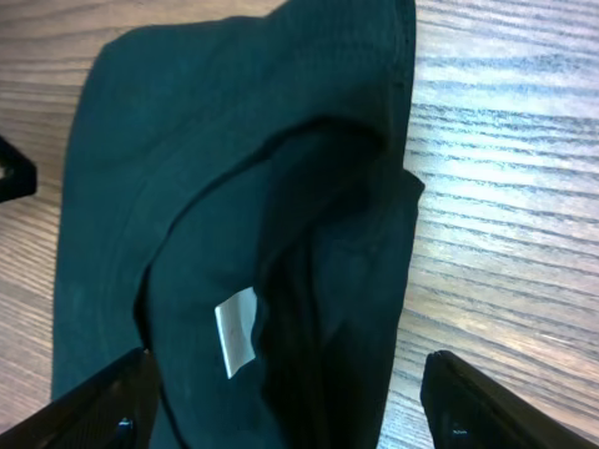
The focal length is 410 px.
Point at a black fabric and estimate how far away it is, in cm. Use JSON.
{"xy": [238, 187], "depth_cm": 19.3}
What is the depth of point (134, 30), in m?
0.209
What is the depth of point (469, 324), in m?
0.188
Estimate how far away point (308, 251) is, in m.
0.182
